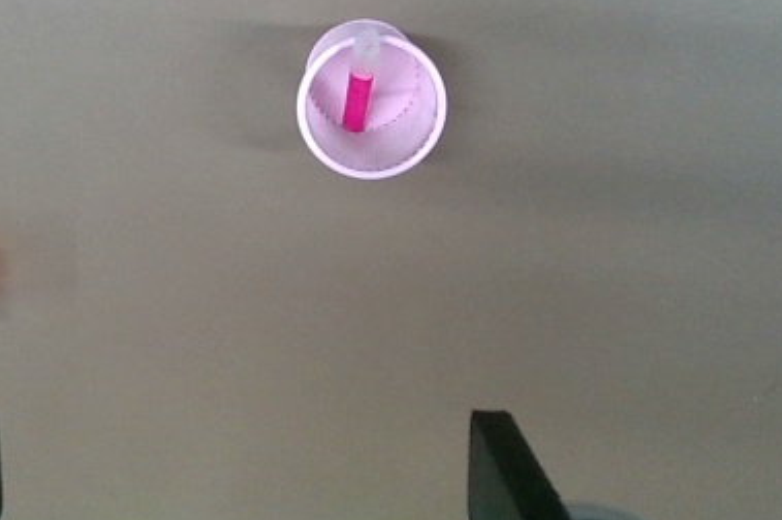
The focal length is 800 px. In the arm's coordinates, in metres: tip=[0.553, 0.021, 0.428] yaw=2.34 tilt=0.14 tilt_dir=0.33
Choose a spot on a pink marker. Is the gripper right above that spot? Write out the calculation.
Pink marker: pixel (370, 44)
Spot straight below the gripper: (302, 139)
Offset right in the image ≈ 0.041 m
Offset up in the image ≈ 0.058 m
Image right, in the arm's axes = (cos(yaw), sin(yaw)) = (cos(2.34), sin(2.34)) = (-0.696, 0.718)
Image up, in the arm's axes = (-sin(yaw), cos(yaw)) = (-0.718, -0.696)
Move = offset right × image right + offset up × image up = 0.041 × (-0.696, 0.718) + 0.058 × (-0.718, -0.696) = (-0.070, -0.011) m
Goal = tip + move = (0.553, 0.021) + (-0.070, -0.011) = (0.483, 0.010) m
Distance to move = √((-0.070)² + (-0.011)²) = 0.071 m
Lined up (within 0.02 m)? 0.071 ≥ 0.02, so no
